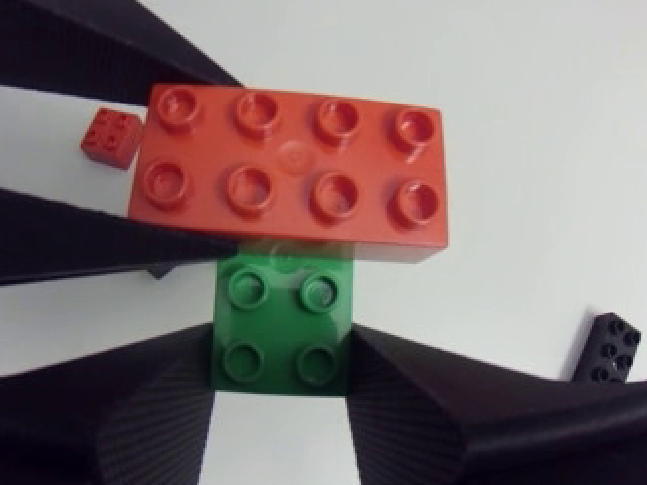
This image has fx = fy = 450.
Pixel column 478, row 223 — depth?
approx. 26.8 cm
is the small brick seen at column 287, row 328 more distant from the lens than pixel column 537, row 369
no
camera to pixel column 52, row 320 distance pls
approx. 23.5 cm
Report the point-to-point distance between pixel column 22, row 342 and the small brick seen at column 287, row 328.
approx. 22.6 cm
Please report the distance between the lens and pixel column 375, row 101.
approx. 8.9 cm
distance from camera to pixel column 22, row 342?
approx. 22.9 cm
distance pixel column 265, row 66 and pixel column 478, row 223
approx. 17.8 cm
